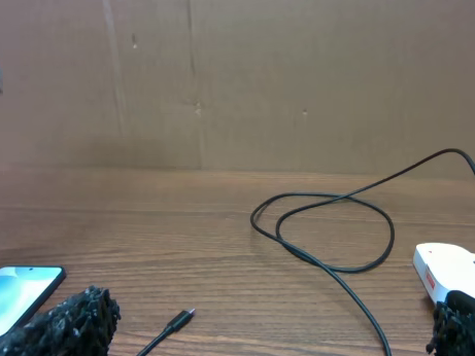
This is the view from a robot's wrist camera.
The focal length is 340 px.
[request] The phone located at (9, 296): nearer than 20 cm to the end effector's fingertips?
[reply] no
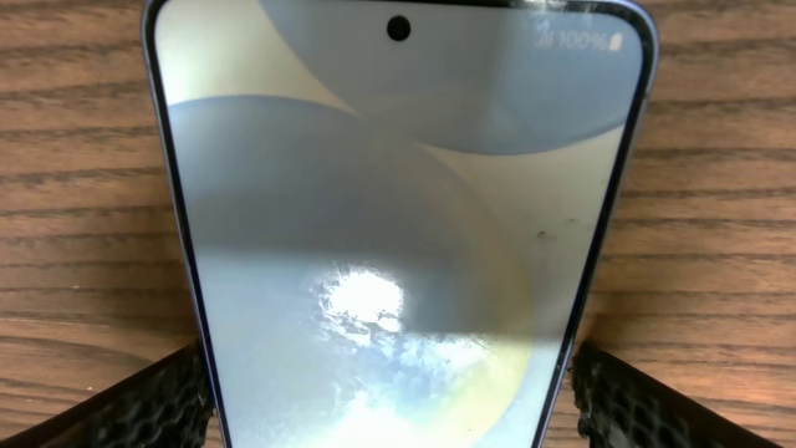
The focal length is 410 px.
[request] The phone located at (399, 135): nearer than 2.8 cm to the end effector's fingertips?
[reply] no
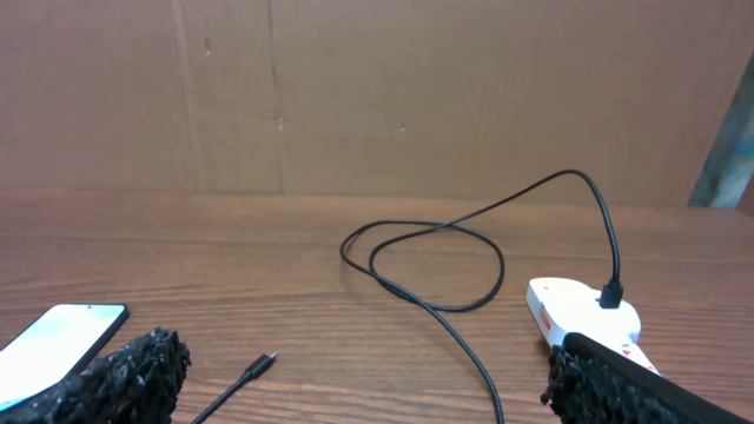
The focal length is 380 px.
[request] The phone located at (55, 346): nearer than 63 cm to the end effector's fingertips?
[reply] yes
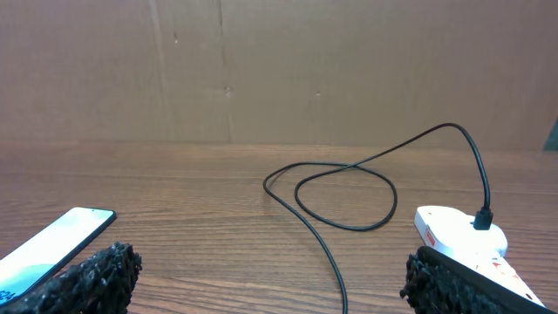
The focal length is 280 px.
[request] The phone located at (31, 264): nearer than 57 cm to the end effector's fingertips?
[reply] yes
